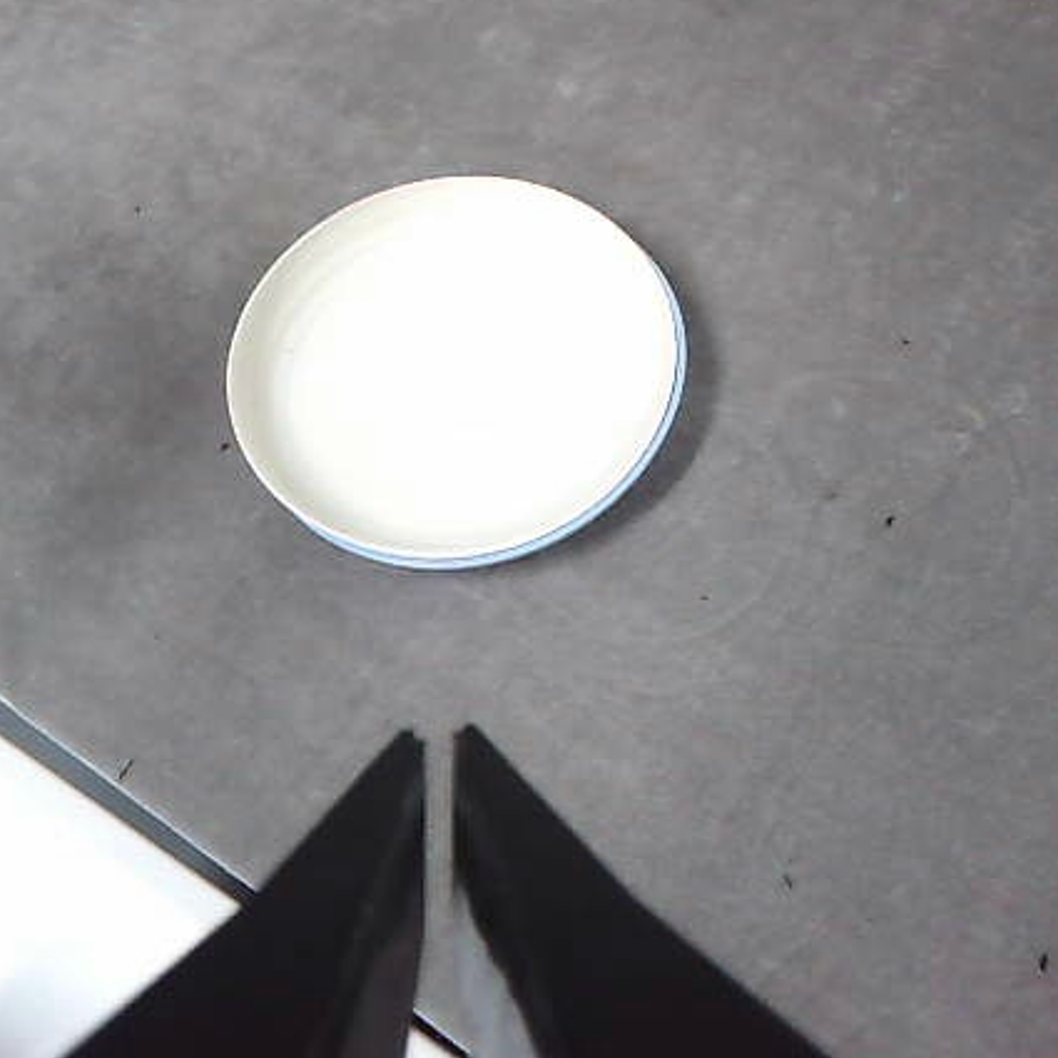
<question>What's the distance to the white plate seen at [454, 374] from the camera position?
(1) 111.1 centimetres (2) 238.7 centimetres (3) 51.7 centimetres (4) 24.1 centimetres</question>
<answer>(3)</answer>
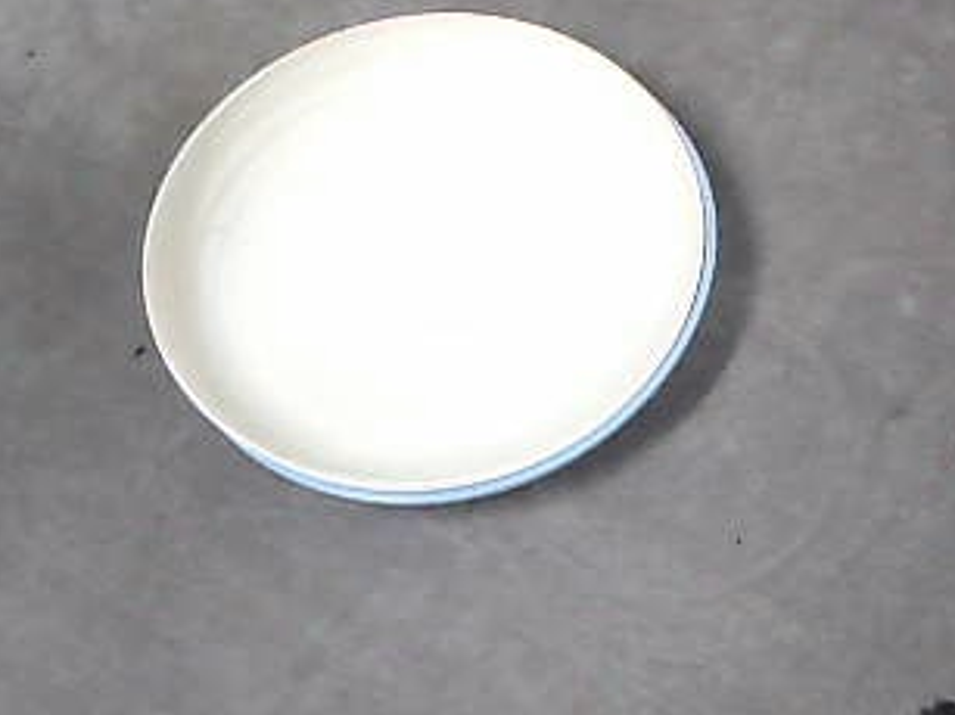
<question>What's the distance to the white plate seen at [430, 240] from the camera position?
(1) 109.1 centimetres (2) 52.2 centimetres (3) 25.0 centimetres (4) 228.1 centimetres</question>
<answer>(2)</answer>
